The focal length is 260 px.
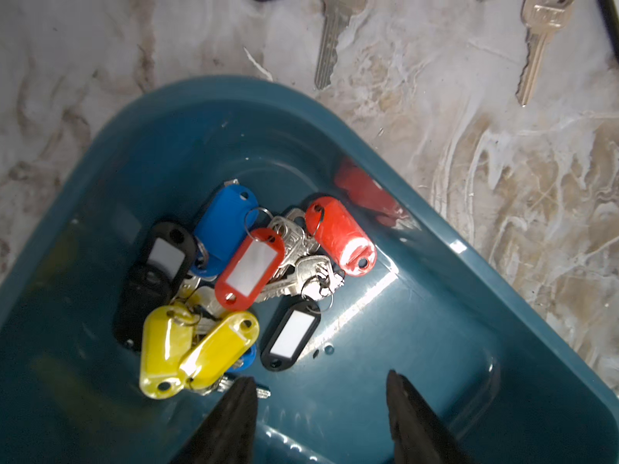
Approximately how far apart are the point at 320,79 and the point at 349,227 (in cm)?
7.0

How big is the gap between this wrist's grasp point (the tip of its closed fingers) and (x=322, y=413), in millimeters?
93

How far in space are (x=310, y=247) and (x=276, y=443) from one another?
12.1cm

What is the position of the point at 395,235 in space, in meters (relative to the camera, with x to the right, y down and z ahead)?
(0.045, 0.002, 0.133)

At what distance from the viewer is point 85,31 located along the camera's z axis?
0.404ft

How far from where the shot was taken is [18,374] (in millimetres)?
93

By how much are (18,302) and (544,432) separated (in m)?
0.237

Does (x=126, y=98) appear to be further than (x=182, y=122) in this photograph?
Yes

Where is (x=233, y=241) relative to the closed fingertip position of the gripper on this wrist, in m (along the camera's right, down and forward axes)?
(-0.043, -0.049, 0.040)

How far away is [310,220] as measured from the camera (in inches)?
5.34

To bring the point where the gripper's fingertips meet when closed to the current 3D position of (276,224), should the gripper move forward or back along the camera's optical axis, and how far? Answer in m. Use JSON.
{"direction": "forward", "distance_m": 0.044}

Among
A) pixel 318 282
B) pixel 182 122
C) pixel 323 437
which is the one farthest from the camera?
pixel 323 437

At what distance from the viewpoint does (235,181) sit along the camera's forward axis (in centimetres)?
13.2

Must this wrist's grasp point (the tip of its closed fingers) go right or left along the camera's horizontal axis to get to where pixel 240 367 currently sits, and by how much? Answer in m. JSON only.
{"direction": "left", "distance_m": 0.045}

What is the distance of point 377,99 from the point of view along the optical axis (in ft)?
0.439

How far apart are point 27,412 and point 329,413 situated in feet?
0.469

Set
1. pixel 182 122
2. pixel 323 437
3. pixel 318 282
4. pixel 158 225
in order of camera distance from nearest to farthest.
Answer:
pixel 182 122, pixel 158 225, pixel 318 282, pixel 323 437

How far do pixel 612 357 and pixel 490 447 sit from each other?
0.117 m

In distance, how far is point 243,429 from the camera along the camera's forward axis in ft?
0.254

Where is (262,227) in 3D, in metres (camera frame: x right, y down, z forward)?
(-0.024, -0.002, 0.137)

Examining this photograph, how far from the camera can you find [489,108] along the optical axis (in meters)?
0.137

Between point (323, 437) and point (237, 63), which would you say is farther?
point (323, 437)

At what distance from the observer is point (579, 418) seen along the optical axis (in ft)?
0.389

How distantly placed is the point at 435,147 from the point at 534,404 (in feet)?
0.493

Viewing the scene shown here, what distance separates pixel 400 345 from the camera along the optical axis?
0.159 m

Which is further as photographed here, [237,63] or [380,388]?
[380,388]

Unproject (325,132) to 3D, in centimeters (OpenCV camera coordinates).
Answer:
(0.4, -2.5, 7.2)
